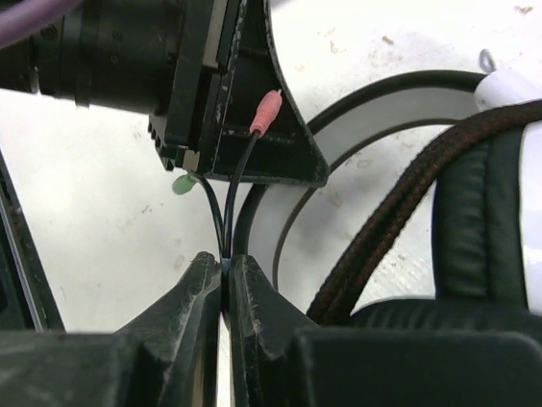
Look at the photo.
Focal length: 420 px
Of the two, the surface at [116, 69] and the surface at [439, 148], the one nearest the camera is the surface at [439, 148].
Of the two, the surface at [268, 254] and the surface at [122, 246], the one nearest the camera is the surface at [268, 254].
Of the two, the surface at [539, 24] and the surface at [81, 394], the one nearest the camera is the surface at [81, 394].
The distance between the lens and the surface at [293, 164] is 0.231 m.
